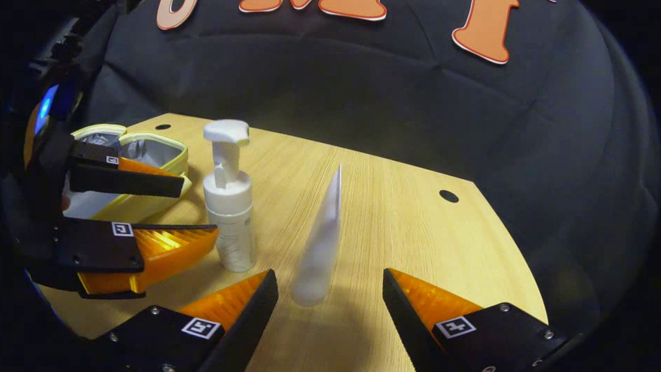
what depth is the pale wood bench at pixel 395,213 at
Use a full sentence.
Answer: The photo places the pale wood bench at pixel 395,213 at a depth of 14.5 inches.
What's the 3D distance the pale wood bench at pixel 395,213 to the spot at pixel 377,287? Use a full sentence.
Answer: The spot at pixel 377,287 lies at a distance from the pale wood bench at pixel 395,213 of about 6.5 inches.
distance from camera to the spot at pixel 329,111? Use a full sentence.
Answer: The range from the camera to the spot at pixel 329,111 is 20.3 inches.
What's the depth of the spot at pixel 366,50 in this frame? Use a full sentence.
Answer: The spot at pixel 366,50 lies at roughly 15.5 inches from the camera.
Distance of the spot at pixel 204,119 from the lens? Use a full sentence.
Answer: Judging by eye, the spot at pixel 204,119 is 23.8 inches from the camera.
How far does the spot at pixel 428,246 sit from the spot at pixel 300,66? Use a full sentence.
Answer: Measured in 3D, the distance from the spot at pixel 300,66 to the spot at pixel 428,246 is 19.4 inches.
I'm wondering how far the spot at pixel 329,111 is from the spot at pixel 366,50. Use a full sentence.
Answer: distance from the spot at pixel 366,50 to the spot at pixel 329,111 is roughly 7.5 inches
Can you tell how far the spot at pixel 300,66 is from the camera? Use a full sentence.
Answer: The estimated depth of the spot at pixel 300,66 from the camera is 17.7 inches.
